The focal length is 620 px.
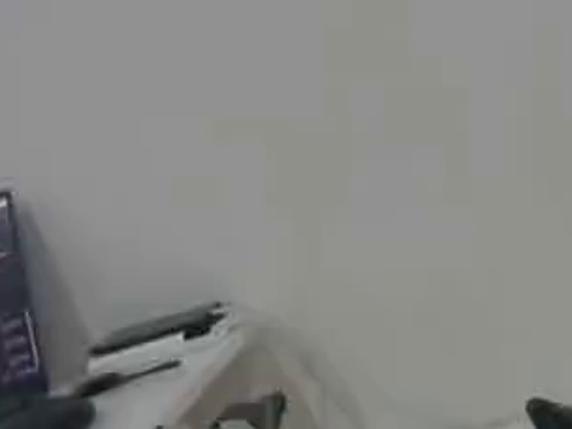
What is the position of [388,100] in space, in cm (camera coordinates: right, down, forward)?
(11.6, -12.6, 68.8)

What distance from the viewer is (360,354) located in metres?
0.745

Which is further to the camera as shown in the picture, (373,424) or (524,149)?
(373,424)

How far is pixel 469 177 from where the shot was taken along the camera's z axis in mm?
672

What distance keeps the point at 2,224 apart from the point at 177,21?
0.335 meters

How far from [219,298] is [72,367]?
236mm

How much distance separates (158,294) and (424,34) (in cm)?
45.2

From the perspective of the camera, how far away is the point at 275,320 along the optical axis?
30.41 inches

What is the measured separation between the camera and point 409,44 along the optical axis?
2.203ft

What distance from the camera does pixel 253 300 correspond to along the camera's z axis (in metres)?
0.777

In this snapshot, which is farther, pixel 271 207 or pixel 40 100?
pixel 40 100

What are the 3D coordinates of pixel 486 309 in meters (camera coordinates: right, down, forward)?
(0.232, 0.110, 0.689)

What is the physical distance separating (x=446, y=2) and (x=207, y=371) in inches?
18.02

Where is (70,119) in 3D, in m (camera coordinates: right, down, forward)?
(-0.259, -0.115, 0.814)

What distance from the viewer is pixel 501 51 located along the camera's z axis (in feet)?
2.103

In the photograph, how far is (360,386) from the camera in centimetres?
75.2

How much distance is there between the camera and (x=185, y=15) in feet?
2.454

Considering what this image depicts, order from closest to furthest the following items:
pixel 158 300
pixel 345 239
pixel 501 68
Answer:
pixel 501 68, pixel 345 239, pixel 158 300

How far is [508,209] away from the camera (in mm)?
664

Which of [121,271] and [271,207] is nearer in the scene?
[271,207]

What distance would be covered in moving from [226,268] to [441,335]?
275 millimetres

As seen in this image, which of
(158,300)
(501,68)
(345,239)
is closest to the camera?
(501,68)

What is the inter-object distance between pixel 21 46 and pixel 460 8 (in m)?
0.528
